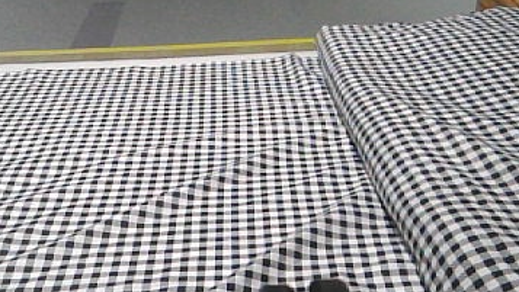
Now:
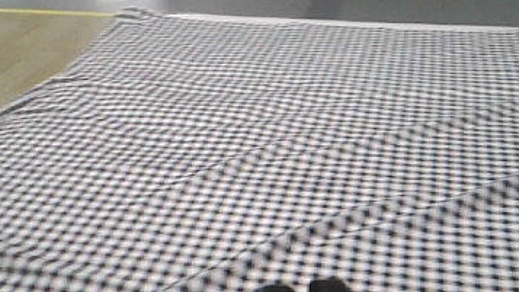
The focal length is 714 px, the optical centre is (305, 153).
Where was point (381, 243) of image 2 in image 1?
out of view
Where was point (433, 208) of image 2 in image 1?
out of view
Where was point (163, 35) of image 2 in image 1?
out of view
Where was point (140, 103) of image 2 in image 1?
out of view
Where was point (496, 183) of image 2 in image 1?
[256, 262]
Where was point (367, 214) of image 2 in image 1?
out of view
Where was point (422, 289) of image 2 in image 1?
out of view
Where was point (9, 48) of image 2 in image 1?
out of view
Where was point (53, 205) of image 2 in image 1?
out of view
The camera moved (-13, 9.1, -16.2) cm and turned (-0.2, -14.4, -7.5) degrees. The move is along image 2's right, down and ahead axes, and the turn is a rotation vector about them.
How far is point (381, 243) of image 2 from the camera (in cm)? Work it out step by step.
Same point in image 1: out of view, so can't triangulate
Depth ≈ 89.8 cm
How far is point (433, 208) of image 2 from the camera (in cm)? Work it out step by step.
Same point in image 1: out of view, so can't triangulate
Depth ≈ 95.6 cm
